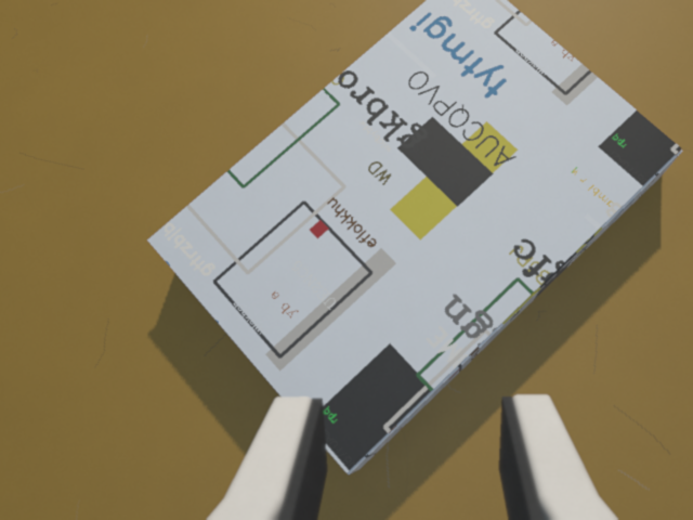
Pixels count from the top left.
[request] How much space is there between your fingertips and the book at (412, 213) (m)?
[reply] Estimated at 0.180 m.
[request] In the end effector frame, what up/down move lines me up with pixel (457, 14) (m)?
[reply] Just 0.079 m up.
[request] How far forward must the end effector still travel before its fingertips draw level with pixel (78, 160) (m)?
[reply] Something like 0.241 m.
